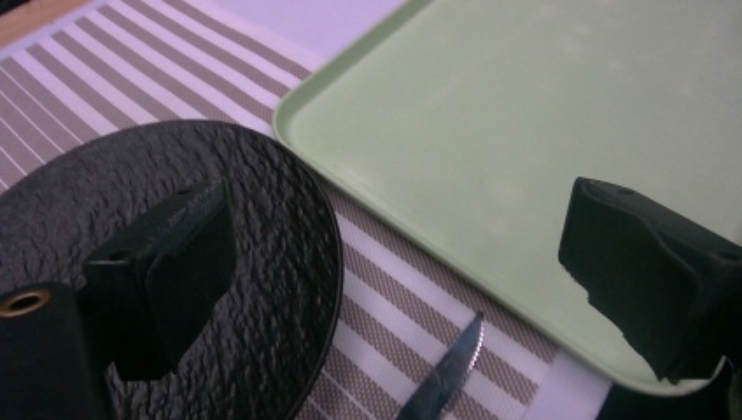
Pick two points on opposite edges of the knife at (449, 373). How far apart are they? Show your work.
Real span ≈ 1.4 cm
Edge pixels: (437, 364), (463, 384)
Apparent span = √((463 − 437)² + (384 − 364)²) = 33 px
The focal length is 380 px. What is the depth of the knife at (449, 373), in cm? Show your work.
Distance = focal length × real span / apparent span = 380 × 1.4 / 33 = 16.1 cm
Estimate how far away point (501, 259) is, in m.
0.198
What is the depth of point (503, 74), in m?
0.270
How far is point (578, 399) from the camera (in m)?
0.166
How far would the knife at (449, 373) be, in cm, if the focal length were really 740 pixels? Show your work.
Distance = focal length × real span / apparent span = 740 × 1.4 / 33 = 31.4 cm
